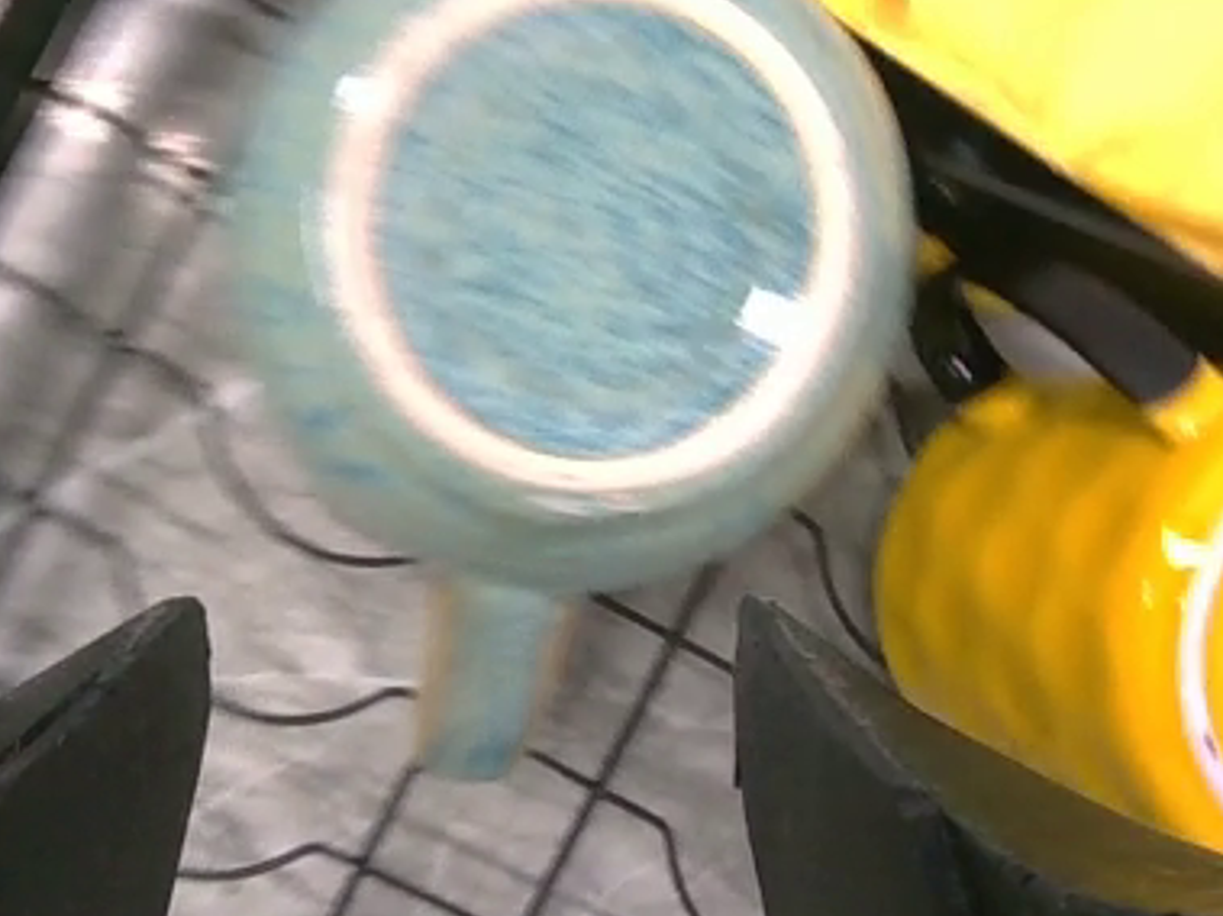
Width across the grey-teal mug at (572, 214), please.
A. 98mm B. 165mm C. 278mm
A.
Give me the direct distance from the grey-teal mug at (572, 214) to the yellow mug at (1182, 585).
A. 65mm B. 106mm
B.
